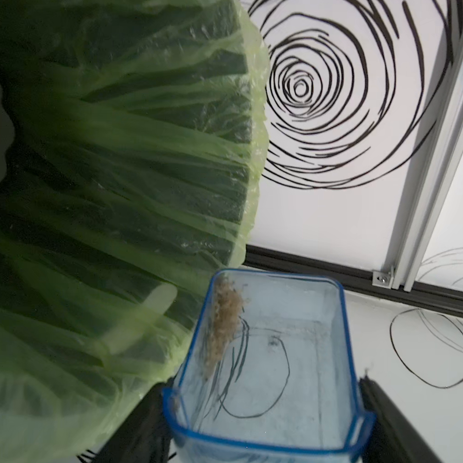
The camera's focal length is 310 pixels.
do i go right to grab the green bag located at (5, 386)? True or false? false
